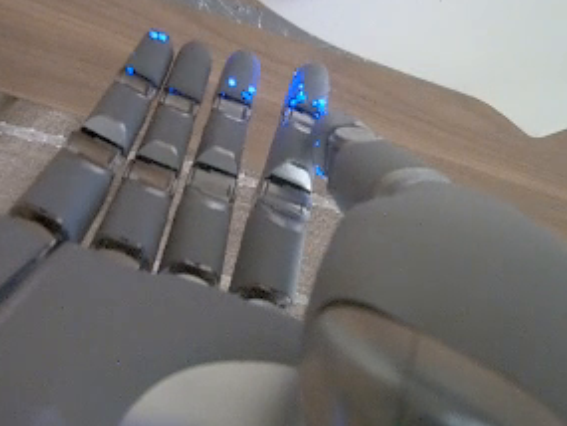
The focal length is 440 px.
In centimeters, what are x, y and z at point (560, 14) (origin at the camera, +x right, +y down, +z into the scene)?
(12.4, -8.5, 21.6)

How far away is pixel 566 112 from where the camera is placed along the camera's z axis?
0.29 m

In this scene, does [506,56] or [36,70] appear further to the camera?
[36,70]

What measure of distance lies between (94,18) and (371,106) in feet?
0.66

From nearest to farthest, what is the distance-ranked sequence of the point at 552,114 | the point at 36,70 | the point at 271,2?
the point at 271,2
the point at 552,114
the point at 36,70

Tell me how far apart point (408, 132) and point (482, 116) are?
0.06 m

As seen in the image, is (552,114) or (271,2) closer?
(271,2)

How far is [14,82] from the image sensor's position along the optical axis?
397 mm

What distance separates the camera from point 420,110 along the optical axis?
31.9 cm

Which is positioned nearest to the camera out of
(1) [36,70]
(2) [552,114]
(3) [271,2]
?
(3) [271,2]

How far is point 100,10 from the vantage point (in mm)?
267

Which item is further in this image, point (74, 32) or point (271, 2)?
point (74, 32)

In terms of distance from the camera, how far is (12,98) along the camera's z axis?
1.432ft

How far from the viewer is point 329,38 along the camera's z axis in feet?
0.83

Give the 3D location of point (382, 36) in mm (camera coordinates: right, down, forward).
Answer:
(53, -90, 246)

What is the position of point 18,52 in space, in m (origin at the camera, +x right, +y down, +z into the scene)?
(-0.224, -0.125, 0.341)

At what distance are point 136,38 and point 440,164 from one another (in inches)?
10.40

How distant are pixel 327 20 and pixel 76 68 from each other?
22.9cm

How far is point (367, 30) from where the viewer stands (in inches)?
9.56

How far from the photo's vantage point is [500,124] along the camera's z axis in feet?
1.05

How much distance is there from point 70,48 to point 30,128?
0.542 feet

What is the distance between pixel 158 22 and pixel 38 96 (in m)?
0.23

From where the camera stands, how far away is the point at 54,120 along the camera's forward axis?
0.45 metres
